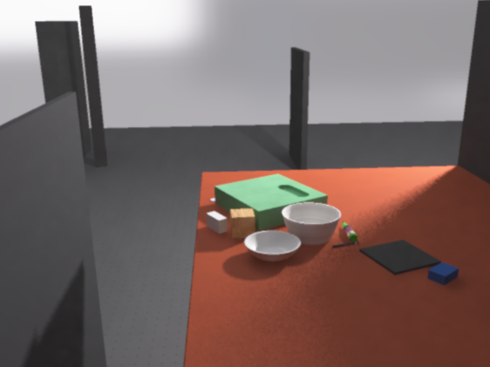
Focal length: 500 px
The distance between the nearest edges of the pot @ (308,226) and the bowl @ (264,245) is 1.5 cm.
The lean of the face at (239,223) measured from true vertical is 0 degrees.
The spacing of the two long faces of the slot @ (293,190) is 3.7 cm.
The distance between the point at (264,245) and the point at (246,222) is 6.7 cm.
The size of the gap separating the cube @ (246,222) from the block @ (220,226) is 0.8 cm.
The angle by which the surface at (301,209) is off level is 74 degrees.
